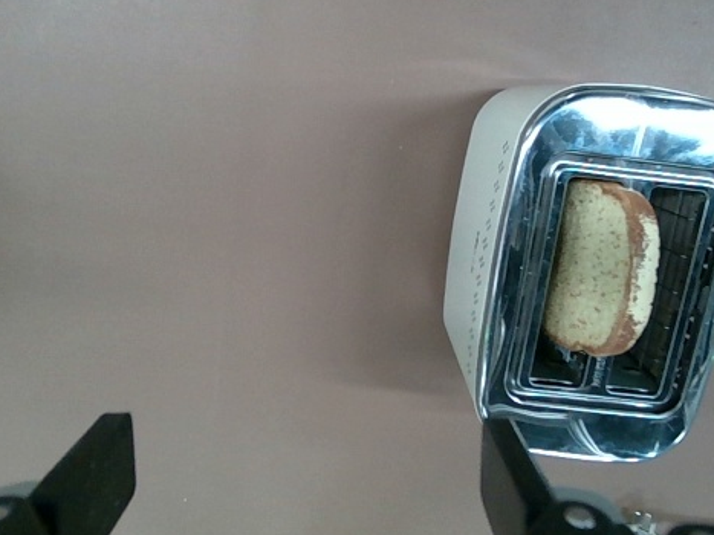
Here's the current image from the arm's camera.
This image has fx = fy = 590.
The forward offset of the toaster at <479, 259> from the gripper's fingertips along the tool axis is twenty-five centimetres.
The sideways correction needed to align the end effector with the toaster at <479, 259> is ten centimetres right.
